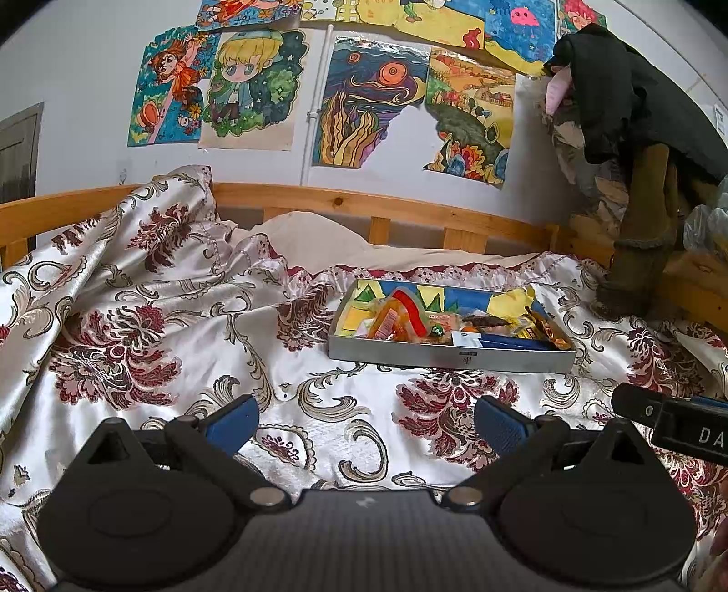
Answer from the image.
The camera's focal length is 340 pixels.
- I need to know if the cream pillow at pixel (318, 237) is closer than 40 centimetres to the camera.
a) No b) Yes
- a
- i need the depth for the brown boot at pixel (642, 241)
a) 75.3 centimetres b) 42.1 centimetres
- b
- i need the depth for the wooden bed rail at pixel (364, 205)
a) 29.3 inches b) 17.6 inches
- a
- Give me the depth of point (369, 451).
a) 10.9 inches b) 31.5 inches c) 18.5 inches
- a
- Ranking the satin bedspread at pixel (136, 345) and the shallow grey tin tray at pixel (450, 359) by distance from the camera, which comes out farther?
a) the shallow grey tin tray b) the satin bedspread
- a
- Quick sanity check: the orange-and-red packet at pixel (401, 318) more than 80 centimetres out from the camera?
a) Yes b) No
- b
